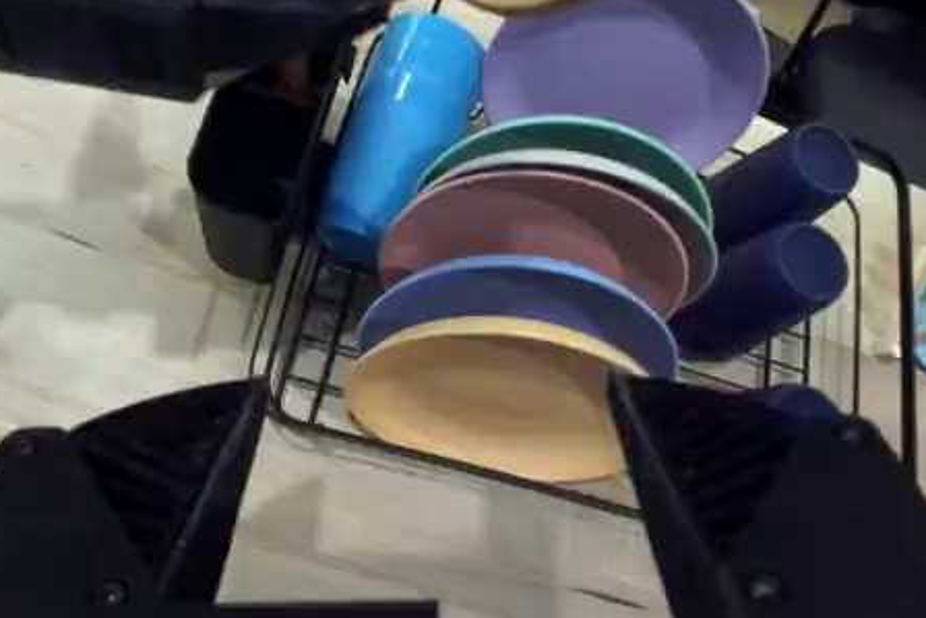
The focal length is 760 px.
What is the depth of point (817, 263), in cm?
45.2
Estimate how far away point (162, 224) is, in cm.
48.4
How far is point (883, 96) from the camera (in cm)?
131.2
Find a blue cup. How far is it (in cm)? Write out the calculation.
Location: (414, 102)
Edge pixels: (353, 261), (448, 19)
Span in pixels = sqrt((448 - 353)**2 + (261 - 19)**2) = 260 px
True span ~ 16.1 cm
Distance = focal length * true span / span in pixels = 760 * 16.1 / 260 = 47.1 cm
